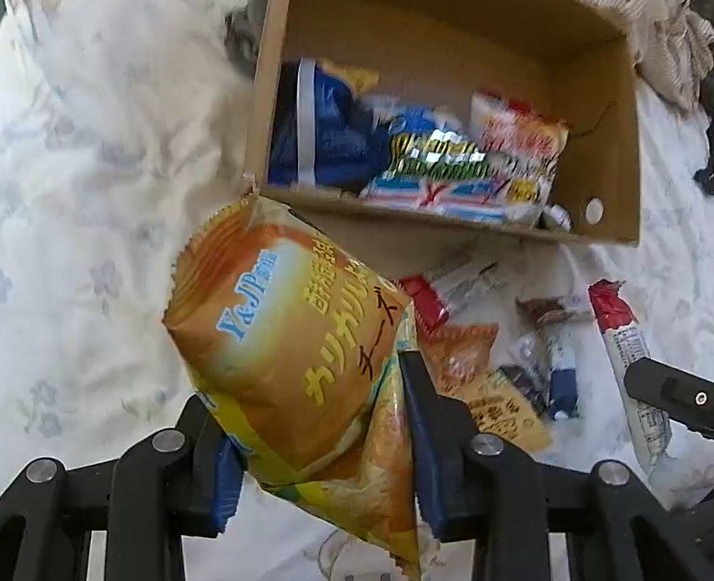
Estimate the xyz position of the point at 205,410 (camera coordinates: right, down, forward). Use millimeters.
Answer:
(-32, 27, 89)

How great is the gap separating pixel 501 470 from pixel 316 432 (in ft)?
0.121

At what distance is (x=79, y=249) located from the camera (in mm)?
222

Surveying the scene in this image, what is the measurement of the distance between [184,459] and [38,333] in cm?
19.2

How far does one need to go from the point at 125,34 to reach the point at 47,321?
256 mm

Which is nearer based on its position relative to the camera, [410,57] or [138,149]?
[138,149]

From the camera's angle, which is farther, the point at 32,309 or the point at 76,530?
the point at 32,309

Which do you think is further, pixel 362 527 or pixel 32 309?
pixel 32 309

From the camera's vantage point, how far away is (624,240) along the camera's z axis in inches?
11.44

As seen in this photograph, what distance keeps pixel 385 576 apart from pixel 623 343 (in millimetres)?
179

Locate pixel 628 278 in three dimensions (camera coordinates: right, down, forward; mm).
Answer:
(268, -6, 369)

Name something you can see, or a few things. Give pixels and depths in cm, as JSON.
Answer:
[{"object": "blue bag", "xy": [317, 130], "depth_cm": 23.1}, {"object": "cardboard box", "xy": [617, 165], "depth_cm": 30.1}, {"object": "flag-print bag", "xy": [441, 172], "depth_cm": 25.6}, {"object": "orange snack bag", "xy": [282, 356], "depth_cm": 7.9}, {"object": "white floral sheet", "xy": [70, 194], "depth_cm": 22.9}]

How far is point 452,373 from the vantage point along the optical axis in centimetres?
25.4

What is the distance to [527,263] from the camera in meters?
0.338

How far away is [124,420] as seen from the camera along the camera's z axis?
0.202 meters

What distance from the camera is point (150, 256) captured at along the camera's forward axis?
0.769 ft

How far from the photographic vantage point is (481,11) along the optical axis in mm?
288

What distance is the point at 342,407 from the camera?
0.289 feet
